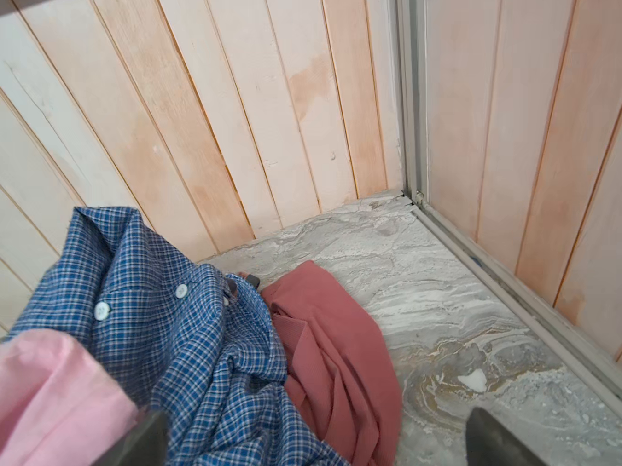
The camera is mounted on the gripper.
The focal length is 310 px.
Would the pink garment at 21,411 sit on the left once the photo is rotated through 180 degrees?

No.

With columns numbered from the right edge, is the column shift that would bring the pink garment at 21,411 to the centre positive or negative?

Negative.

